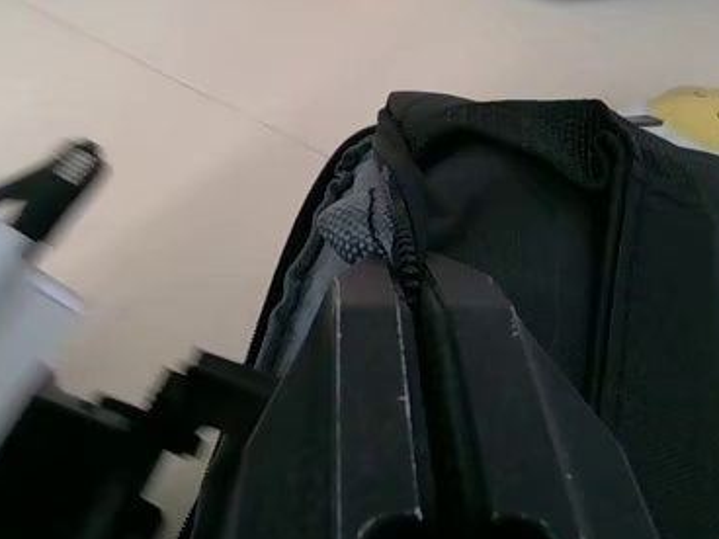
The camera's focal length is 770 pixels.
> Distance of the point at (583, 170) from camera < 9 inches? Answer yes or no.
yes
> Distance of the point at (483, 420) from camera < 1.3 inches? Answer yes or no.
no
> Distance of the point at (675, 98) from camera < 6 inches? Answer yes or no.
no
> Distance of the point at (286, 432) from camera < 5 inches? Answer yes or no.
yes
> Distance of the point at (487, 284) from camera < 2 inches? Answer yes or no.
no
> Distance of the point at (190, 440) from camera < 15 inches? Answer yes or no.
yes
